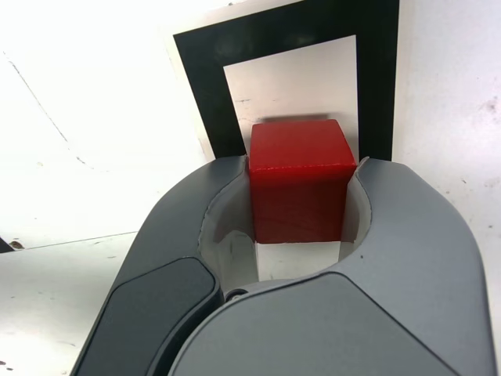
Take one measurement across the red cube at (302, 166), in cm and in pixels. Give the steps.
Actual size ≈ 5.6 cm
Edges: (301, 119), (304, 242)
Apparent size = √((304 - 301)² + (242 - 119)²) = 123 px
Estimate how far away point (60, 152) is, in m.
0.173
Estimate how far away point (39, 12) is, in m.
0.131
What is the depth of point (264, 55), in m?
0.140
